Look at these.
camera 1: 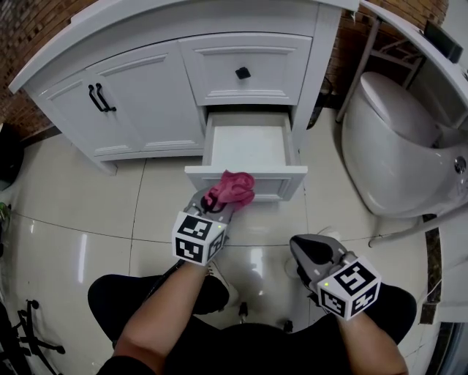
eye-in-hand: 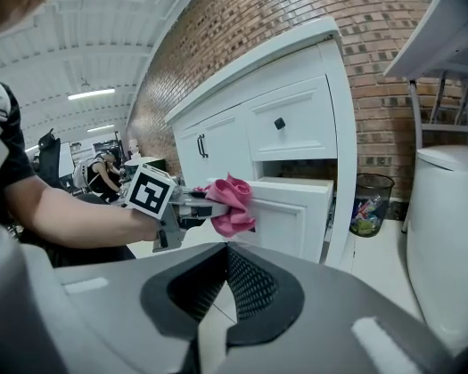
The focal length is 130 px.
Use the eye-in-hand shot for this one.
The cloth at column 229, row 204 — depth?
255 mm.

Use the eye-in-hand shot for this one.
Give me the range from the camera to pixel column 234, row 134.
520 mm.

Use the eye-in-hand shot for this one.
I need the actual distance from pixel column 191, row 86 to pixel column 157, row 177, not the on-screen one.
1616 mm.

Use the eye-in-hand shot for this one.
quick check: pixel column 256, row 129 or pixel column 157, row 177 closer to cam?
Pixel column 157, row 177.

